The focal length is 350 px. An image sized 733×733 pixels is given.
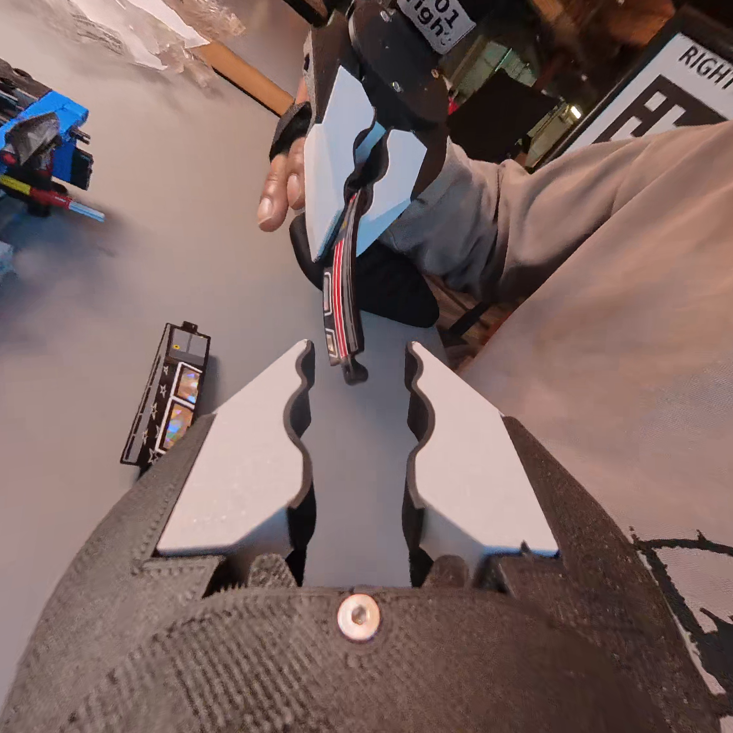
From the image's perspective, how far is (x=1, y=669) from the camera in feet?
0.319

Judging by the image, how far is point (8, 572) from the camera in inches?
4.31

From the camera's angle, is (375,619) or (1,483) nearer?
(375,619)

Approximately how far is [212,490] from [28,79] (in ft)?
0.843

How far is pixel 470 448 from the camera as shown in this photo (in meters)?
0.084

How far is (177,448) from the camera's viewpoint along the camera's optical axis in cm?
8.2

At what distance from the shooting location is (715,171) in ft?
0.822

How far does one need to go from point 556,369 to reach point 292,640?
0.269 m

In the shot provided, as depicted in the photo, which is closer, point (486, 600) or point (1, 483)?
point (486, 600)

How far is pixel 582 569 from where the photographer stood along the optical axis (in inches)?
2.34

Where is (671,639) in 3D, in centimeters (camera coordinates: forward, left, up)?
(5.1, -4.5, -4.0)

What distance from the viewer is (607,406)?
0.758 feet

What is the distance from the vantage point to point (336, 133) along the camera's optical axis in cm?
17.4

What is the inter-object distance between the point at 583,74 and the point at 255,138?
21.518ft

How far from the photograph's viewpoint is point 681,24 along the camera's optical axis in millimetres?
554

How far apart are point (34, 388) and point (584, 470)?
297 millimetres

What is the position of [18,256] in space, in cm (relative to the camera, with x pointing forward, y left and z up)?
(17.5, 17.5, 5.5)

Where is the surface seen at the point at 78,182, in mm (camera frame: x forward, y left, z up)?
(212, 173, 110)

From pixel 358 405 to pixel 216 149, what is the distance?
31.6 cm

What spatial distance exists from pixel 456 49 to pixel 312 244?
660.8 cm
